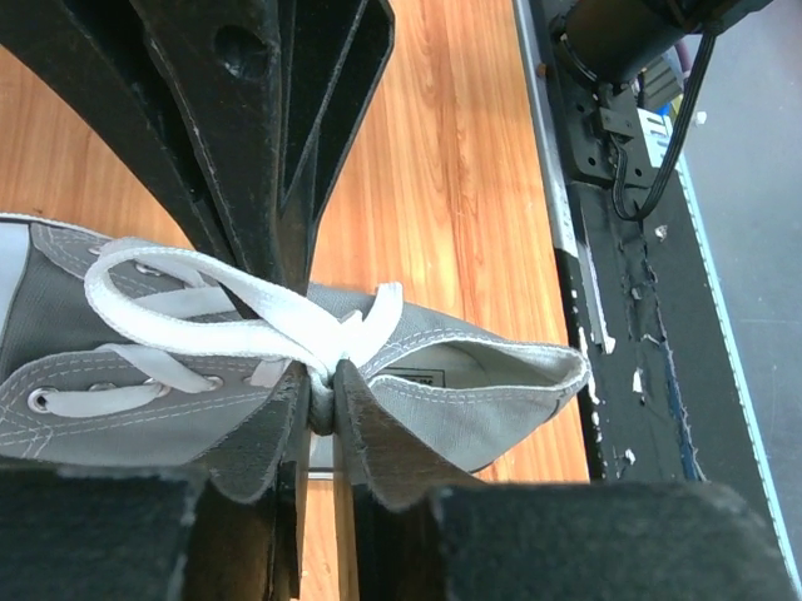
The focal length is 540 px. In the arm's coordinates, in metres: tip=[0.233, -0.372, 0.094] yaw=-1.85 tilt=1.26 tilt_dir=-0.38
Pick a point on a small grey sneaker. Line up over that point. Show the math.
Small grey sneaker: at (10, 338)
Spot straight below the gripper: (323, 368)
Offset right in the picture ≈ -0.086 m
Offset up in the picture ≈ 0.010 m
Picture right, in the arm's axes = (cos(yaw), sin(yaw)) = (cos(-1.85), sin(-1.85)) = (-0.276, -0.961)
Picture up, in the arm's axes = (-sin(yaw), cos(yaw)) = (0.961, -0.276)
Move = offset right × picture right + offset up × picture up = -0.086 × (-0.276, -0.961) + 0.010 × (0.961, -0.276) = (0.033, 0.080) m
New position = tip + move = (0.233, -0.372) + (0.033, 0.080) = (0.266, -0.292) m
Distance to move = √(0.033² + 0.080²) = 0.087 m
Lined up before the move (within 0.02 m)? 0.087 ≥ 0.02, so no
